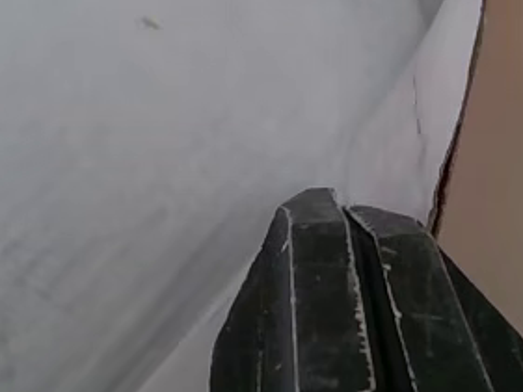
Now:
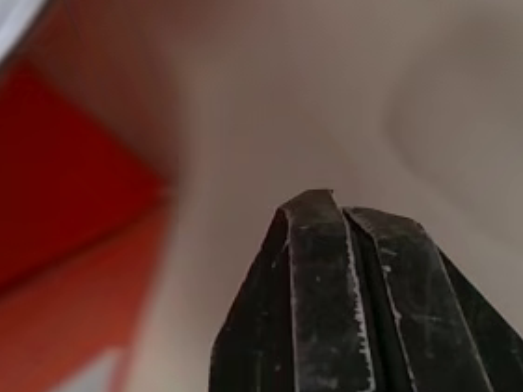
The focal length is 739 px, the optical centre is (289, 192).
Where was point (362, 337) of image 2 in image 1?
on the gripper
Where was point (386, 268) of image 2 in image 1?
on the gripper
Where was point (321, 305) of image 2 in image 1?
on the gripper
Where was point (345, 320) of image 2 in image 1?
on the gripper
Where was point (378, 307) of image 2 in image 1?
on the gripper
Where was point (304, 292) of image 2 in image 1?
on the gripper
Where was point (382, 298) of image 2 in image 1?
on the gripper
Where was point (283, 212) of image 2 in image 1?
on the gripper
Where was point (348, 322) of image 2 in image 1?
on the gripper
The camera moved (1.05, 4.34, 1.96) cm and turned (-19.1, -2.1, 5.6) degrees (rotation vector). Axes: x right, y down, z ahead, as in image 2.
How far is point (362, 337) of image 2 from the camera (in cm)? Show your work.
Match in image 1: it moves with the camera, so can't triangulate
Estimated depth ~ 6.6 cm
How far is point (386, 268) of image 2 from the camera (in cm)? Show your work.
Match in image 1: it moves with the camera, so can't triangulate
Estimated depth ~ 7.5 cm
